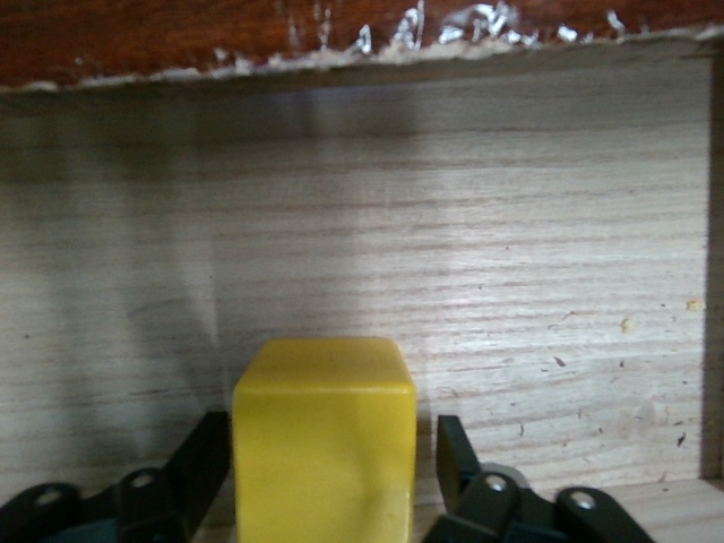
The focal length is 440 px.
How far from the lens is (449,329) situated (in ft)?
0.538

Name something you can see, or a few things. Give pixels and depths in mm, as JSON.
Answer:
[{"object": "yellow block", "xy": [322, 437], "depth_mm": 114}]

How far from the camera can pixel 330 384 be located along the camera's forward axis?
0.115 meters

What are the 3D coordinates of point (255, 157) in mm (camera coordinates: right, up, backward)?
(-38, 40, -152)

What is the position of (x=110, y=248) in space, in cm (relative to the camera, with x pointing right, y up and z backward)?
(-9.0, 0.9, -15.4)

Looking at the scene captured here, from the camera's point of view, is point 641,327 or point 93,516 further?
point 641,327

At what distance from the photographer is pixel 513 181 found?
0.520ft

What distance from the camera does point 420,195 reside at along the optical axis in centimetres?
15.7

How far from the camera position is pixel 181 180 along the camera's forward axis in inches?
5.99

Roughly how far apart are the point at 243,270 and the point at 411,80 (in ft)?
0.324

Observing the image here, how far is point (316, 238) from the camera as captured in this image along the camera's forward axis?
15.7 centimetres

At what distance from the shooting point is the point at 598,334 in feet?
0.550

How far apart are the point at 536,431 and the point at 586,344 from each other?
1.54 inches

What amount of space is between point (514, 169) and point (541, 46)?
0.091 metres

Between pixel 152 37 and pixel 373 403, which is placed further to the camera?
pixel 373 403

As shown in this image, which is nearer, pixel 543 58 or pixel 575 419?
pixel 543 58

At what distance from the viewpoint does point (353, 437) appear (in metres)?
0.115

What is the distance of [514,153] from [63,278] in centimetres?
16.7
